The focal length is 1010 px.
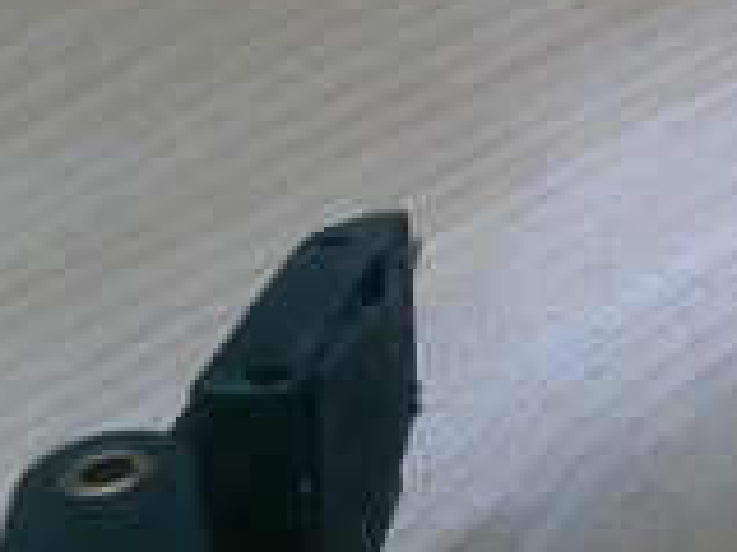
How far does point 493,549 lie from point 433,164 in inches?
2.38

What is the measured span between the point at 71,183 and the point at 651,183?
86mm

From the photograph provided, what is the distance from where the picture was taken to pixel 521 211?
147 mm

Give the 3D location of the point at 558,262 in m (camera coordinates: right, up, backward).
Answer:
(0.027, 0.002, -0.141)

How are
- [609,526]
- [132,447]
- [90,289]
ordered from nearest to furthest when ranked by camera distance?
[132,447]
[609,526]
[90,289]

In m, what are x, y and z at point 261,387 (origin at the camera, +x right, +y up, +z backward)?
(-0.007, -0.008, -0.072)

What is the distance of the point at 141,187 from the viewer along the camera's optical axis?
0.158 meters

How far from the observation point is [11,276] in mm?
151

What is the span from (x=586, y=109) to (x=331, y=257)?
0.080 metres

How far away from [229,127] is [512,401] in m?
0.065

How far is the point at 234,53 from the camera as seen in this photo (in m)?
0.173

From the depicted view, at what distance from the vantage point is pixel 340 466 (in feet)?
0.253

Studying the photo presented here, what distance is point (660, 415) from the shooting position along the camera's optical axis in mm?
126

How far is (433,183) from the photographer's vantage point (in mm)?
152

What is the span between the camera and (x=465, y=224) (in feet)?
0.482

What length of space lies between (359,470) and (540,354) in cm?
5.6

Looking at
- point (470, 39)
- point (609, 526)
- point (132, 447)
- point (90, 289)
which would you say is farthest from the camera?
point (470, 39)

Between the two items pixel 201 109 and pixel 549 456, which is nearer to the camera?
pixel 549 456

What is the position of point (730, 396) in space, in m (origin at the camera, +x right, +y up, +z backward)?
(0.047, -0.016, -0.126)

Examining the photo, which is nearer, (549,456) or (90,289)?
(549,456)

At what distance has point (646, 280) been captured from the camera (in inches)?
5.41

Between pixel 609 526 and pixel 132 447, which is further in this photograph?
pixel 609 526
